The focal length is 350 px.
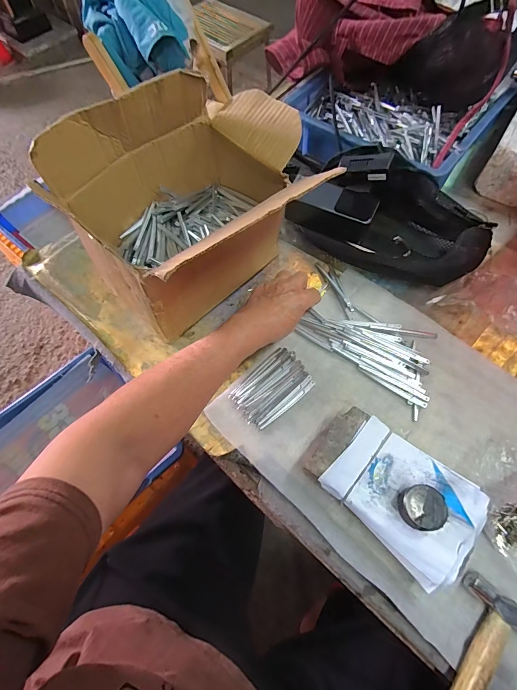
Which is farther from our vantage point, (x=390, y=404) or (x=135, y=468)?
(x=390, y=404)

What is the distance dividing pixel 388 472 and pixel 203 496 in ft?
0.741

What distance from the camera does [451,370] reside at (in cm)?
45.0

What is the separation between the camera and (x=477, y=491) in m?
0.347

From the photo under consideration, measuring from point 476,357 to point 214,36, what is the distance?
1373mm

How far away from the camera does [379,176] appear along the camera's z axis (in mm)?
503

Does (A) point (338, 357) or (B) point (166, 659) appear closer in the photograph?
(B) point (166, 659)

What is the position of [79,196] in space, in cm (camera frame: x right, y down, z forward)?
(-20.1, -16.6, 38.9)

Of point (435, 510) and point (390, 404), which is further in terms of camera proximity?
point (390, 404)

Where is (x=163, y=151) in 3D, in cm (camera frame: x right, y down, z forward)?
(-12.1, -24.5, 44.2)

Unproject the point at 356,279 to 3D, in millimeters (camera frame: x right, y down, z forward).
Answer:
(141, -95, 515)

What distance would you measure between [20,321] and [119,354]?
826 millimetres

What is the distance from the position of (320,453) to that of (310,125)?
503mm

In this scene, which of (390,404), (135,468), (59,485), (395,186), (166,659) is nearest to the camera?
(59,485)

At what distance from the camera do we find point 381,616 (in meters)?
0.353

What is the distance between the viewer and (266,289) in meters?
0.426

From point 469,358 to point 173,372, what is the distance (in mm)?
371

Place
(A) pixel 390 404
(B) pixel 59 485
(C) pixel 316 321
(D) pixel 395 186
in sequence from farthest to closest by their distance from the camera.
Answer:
(D) pixel 395 186, (C) pixel 316 321, (A) pixel 390 404, (B) pixel 59 485

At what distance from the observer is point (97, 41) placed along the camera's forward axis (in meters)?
0.772

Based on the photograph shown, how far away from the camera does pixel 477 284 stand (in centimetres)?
49.3

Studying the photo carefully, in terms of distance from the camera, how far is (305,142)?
0.598m

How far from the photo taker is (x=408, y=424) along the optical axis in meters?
0.426

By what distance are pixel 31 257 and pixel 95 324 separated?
0.613 ft
